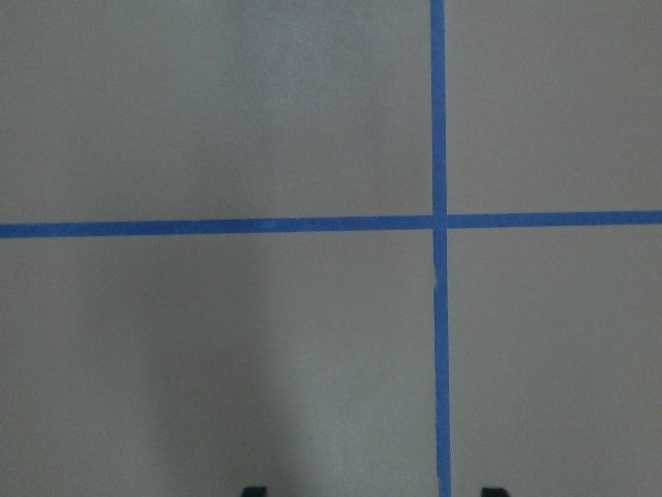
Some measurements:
[INFO] 3D distance between the spot at column 142, row 67 and the spot at column 141, row 30 (millimeters): 26
[INFO] sensor-to-spot at column 142, row 67 distance (millimeters): 331
[INFO] lens-to-spot at column 23, row 170 distance (millimeters): 329
[INFO] the spot at column 141, row 30 distance from viewpoint (millimeters): 331
[INFO] direct distance the spot at column 23, row 170–the spot at column 355, row 265 (millimeters): 239
[INFO] lens-to-spot at column 563, row 343 distance (millimeters): 345
[INFO] the spot at column 271, row 44 depth (from camera) (millimeters): 334
